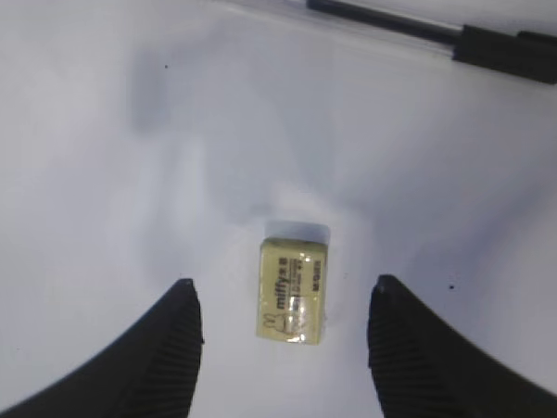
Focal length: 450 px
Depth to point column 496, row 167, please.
~14.0 cm
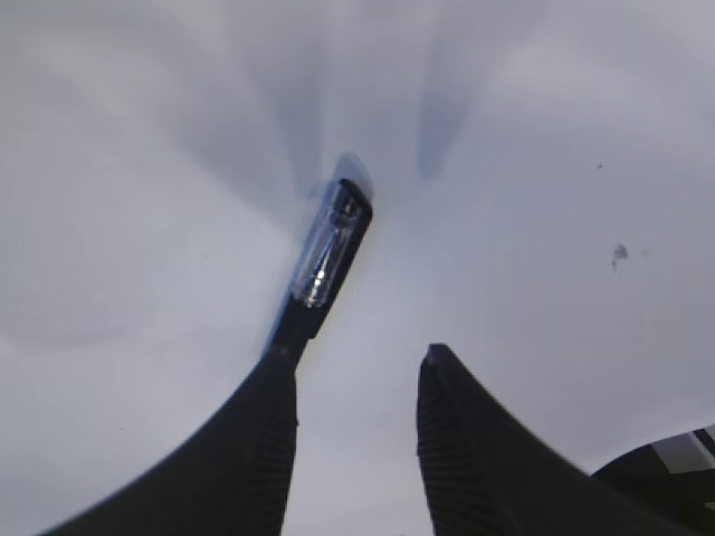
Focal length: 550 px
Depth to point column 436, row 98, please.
~14.6 cm
